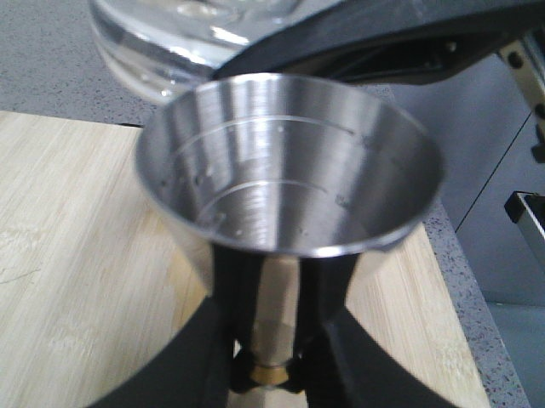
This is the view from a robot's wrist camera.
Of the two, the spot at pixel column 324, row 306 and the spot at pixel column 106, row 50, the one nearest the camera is the spot at pixel column 324, row 306.
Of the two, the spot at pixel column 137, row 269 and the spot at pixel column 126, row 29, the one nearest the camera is the spot at pixel column 126, row 29.
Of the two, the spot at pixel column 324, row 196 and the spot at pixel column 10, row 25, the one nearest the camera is the spot at pixel column 324, row 196.
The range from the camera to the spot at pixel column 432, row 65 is 0.109 m.
